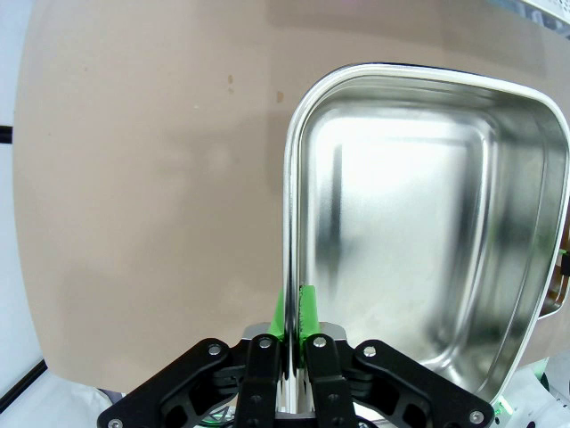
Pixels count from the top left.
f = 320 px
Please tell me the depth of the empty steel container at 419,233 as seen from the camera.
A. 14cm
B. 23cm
B
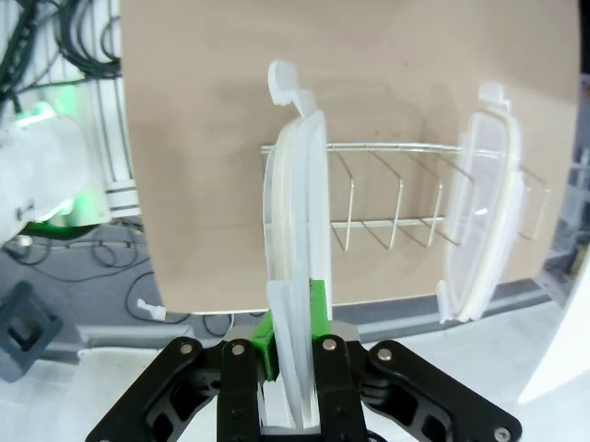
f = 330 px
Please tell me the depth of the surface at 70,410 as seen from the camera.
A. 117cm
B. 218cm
A
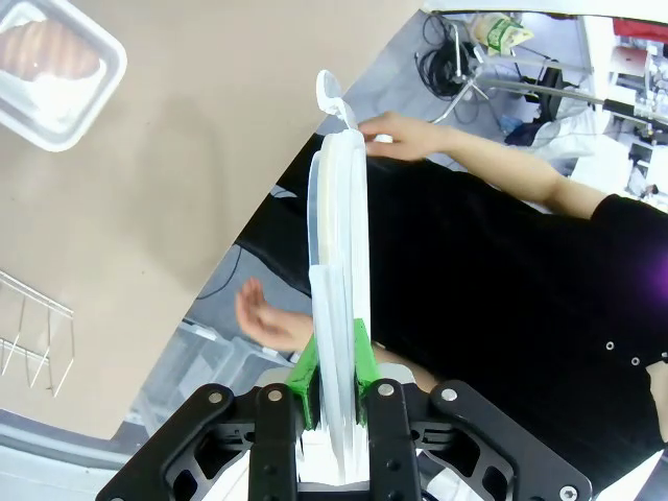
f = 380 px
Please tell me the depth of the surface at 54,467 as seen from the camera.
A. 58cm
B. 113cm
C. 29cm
B
